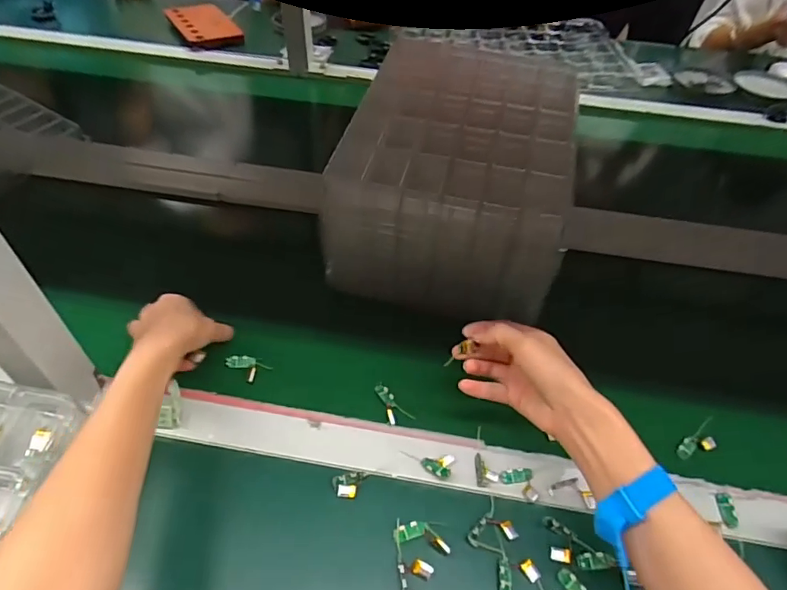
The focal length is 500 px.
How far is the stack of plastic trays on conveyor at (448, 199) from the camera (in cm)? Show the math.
Endpoints: (450, 43), (450, 316)
Actual size ≈ 32.3 cm
Size in pixels = 316 - 43 = 273 px
Distance = focal length * actual size / size in pixels = 500 * 32.3 / 273 = 59.2 cm
